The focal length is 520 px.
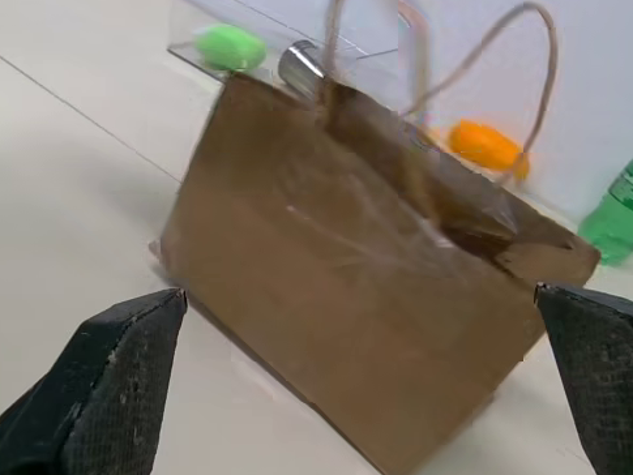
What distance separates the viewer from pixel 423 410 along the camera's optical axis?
0.817ft

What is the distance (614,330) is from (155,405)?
7.3 centimetres

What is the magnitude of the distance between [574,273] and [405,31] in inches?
21.77

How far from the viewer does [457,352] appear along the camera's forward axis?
0.771ft

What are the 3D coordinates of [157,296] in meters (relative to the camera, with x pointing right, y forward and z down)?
(-0.029, 0.093, 0.011)

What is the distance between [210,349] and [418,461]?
12.9 cm

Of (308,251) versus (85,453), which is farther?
(308,251)

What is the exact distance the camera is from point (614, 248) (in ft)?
1.93

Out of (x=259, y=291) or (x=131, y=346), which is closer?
(x=131, y=346)

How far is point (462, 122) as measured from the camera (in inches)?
26.80

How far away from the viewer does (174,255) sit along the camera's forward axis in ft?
1.05

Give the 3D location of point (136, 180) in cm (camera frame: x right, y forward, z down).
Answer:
(-14.1, 40.3, -4.4)

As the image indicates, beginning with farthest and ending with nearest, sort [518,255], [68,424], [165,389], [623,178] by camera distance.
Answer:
[623,178] > [518,255] > [165,389] > [68,424]

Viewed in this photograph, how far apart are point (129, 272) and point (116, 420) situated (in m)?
0.27

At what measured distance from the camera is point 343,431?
279mm

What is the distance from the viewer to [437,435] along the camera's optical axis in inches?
9.67

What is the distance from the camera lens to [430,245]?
23.5 centimetres

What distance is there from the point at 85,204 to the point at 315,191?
0.19 meters

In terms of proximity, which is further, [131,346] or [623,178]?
[623,178]

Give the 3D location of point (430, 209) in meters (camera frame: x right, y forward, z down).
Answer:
(0.052, 0.235, -0.013)

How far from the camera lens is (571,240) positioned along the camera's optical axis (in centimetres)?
21.8

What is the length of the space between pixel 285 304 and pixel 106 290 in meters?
0.11

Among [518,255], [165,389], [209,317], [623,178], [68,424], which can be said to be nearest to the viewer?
[68,424]
